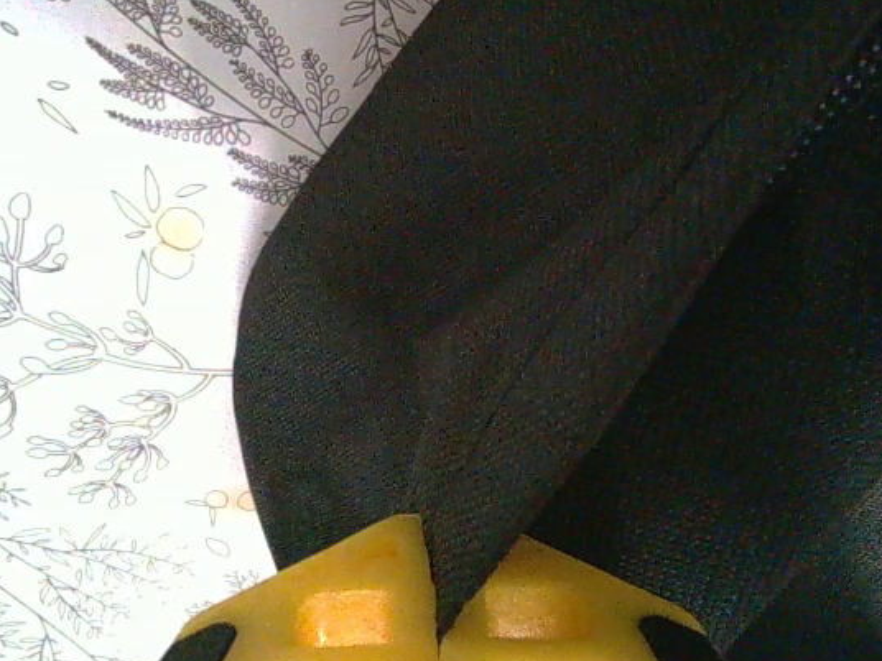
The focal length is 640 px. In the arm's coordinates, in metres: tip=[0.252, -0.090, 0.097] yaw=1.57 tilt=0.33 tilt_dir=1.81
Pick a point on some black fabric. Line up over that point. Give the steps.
Black fabric: pixel (491, 255)
Spot straight below the gripper: (358, 389)
Offset right in the image ≈ 0.027 m
Offset up in the image ≈ 0.030 m
Image right, in the arm's axes = (cos(yaw), sin(yaw)) = (cos(1.57), sin(1.57)) = (0.001, 1.000)
Image up, in the arm's axes = (-sin(yaw), cos(yaw)) = (-1.000, 0.001)
Move = offset right * image right + offset up * image up = 0.027 * (0.001, 1.000) + 0.030 * (-1.000, 0.001) = (-0.030, 0.027) m
New position = tip + move = (0.252, -0.090) + (-0.030, 0.027) = (0.222, -0.063) m
Length of the move = sqrt((-0.030)^2 + 0.027^2) = 0.040 m
Lined up already (within 0.02 m)? 0.040 >= 0.02, so no
